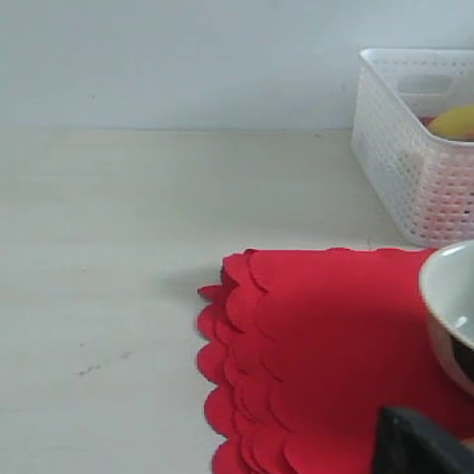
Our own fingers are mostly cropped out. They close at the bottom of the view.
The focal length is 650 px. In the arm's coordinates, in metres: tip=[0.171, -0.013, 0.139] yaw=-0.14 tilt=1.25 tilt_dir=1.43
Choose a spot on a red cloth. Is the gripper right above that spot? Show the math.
Red cloth: pixel (315, 333)
Where the gripper would land: below the picture
Offset right in the picture ≈ 0.083 m
Offset up in the picture ≈ 0.200 m
Picture right, in the arm's axes = (cos(yaw), sin(yaw)) = (cos(-0.14), sin(-0.14)) = (0.990, -0.140)
Picture up, in the arm's axes = (-sin(yaw), cos(yaw)) = (0.140, 0.990)
Move = offset right · picture right + offset up · picture up = 0.083 · (0.990, -0.140) + 0.200 · (0.140, 0.990) = (0.110, 0.186) m
Target = tip + move = (0.171, -0.013) + (0.110, 0.186) = (0.281, 0.173) m
Length of the move = √(0.110² + 0.186²) = 0.216 m
Lined up (within 0.02 m)? 0.216 ≥ 0.02, so no
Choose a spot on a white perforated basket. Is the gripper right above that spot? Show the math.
White perforated basket: pixel (447, 192)
Where the gripper would land: below the picture
Offset right in the picture ≈ 0.183 m
Offset up in the picture ≈ 0.306 m
Picture right, in the arm's axes = (cos(yaw), sin(yaw)) = (cos(-0.14), sin(-0.14)) = (0.990, -0.140)
Picture up, in the arm's axes = (-sin(yaw), cos(yaw)) = (0.140, 0.990)
Move = offset right · picture right + offset up · picture up = 0.183 · (0.990, -0.140) + 0.306 · (0.140, 0.990) = (0.224, 0.277) m
Target = tip + move = (0.171, -0.013) + (0.224, 0.277) = (0.395, 0.264) m
Length of the move = √(0.224² + 0.277²) = 0.356 m
Lined up (within 0.02 m)? 0.356 ≥ 0.02, so no
